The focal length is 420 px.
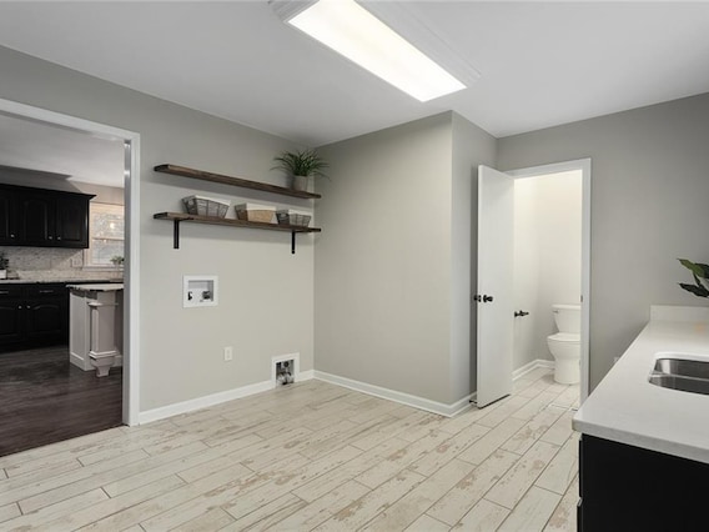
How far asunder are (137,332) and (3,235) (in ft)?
13.8

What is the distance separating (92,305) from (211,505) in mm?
3207

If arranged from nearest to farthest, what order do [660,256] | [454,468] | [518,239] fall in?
[454,468] → [660,256] → [518,239]

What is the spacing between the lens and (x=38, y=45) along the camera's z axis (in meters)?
2.48

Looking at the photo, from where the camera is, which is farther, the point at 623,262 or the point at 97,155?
the point at 97,155

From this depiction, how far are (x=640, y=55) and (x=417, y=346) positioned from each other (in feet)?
8.11

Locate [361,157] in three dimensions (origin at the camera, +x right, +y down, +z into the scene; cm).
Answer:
(7, -101, 392)

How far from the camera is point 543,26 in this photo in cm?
211

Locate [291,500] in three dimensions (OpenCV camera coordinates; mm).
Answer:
(-311, 1162, 2099)

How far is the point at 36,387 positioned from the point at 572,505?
4.54 metres

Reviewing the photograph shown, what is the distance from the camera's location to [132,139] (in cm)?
304

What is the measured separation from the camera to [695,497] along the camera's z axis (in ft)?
2.60

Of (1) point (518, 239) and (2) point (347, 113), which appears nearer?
(2) point (347, 113)

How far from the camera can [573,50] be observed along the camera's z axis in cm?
233

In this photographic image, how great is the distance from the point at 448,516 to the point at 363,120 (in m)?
2.90

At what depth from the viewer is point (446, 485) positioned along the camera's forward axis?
2220mm

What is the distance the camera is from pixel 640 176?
3.07 meters

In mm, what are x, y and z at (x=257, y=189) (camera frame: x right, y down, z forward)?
(-846, -676, 3725)

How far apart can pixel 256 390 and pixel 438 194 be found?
2.35 metres

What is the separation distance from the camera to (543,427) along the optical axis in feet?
9.83

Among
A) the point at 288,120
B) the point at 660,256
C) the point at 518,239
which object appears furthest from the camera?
the point at 518,239

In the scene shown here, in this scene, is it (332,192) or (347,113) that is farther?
(332,192)

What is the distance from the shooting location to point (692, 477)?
796 millimetres
